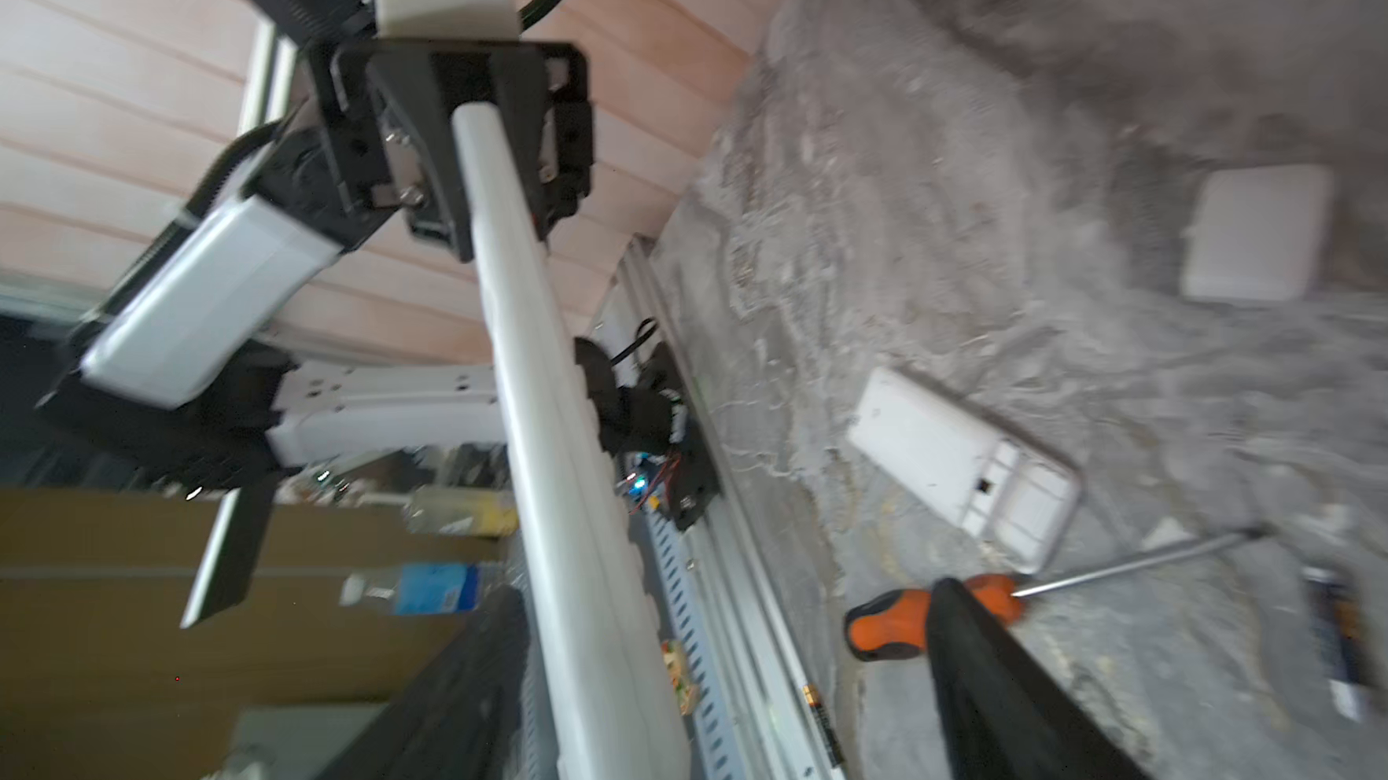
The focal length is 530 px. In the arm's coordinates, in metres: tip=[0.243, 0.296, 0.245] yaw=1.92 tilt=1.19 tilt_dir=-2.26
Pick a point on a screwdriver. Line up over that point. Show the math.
Screwdriver: at (883, 626)
Going straight down, the gripper lands at: (1148, 593)
Gap right in the picture ~ -0.119 m
Gap up in the picture ~ -0.014 m
Picture right, in the arm's axes = (cos(yaw), sin(yaw)) = (cos(1.92), sin(1.92)) = (-0.342, 0.940)
Picture up, in the arm's axes = (-sin(yaw), cos(yaw)) = (-0.940, -0.342)
Move = gap right * picture right + gap up * picture up = -0.119 * (-0.342, 0.940) + (-0.014) * (-0.940, -0.342) = (0.054, -0.107) m
Target = tip + move = (0.243, 0.296) + (0.054, -0.107) = (0.297, 0.189) m
Length of the move = sqrt(0.054**2 + (-0.107)**2) = 0.120 m
Lined up to begin with (within 0.02 m)? 0.120 >= 0.02, so no
